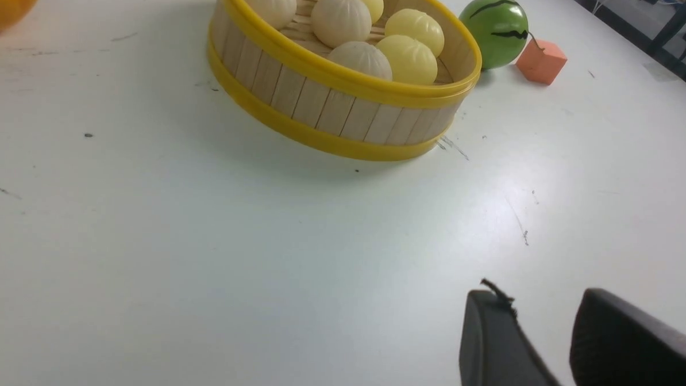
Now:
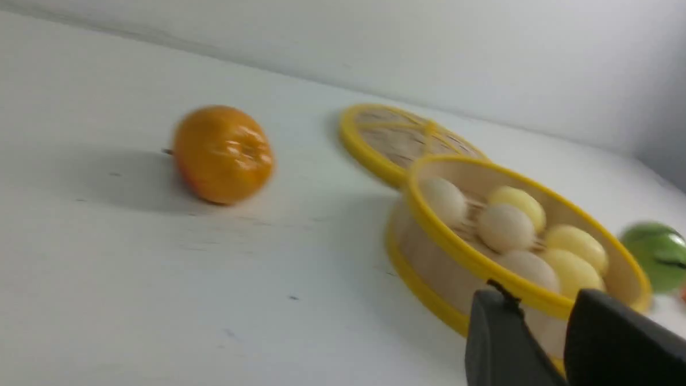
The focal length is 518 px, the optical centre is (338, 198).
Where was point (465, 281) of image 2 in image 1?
[295, 84]
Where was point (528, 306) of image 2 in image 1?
[362, 100]
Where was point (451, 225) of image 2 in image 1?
[279, 24]
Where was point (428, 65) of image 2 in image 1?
out of view
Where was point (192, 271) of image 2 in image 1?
out of view
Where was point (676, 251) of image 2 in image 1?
[512, 20]
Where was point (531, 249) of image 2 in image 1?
[367, 39]
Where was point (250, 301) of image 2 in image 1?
[39, 148]
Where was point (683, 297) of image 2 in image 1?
[517, 64]
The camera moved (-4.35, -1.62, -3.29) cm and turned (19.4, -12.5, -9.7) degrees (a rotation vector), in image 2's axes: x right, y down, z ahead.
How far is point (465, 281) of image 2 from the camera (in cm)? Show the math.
Match in image 1: (295, 84)
Lens distortion: small
Corrected for the turn = (295, 84) rotated by (-19.4, 12.5, 9.7) degrees = (414, 265)
Parallax in x = 414 - 465 = -51 px
Pixels from centre = 414 - 338 = 76 px
Depth = (focal length · move right - pixels from centre · move ahead) / parallax = (518 · (-4.35) - 76 · (-3.29)) / (-51) = (-2253.3 - (-250.04)) / (-51) = -2003.26 / (-51) = 39.3 cm
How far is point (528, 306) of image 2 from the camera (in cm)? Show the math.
Match in image 1: (362, 100)
Lens distortion: small
Corrected for the turn = (362, 100) rotated by (-19.4, 12.5, 9.7) degrees = (480, 292)
Parallax in x = 480 - 528 = -48 px
Pixels from centre = 480 - 338 = 142 px
Depth = (focal length · move right - pixels from centre · move ahead) / parallax = (518 · (-4.35) - 142 · (-3.29)) / (-48) = (-2253.3 - (-467.18)) / (-48) = -1786.12 / (-48) = 37.2 cm
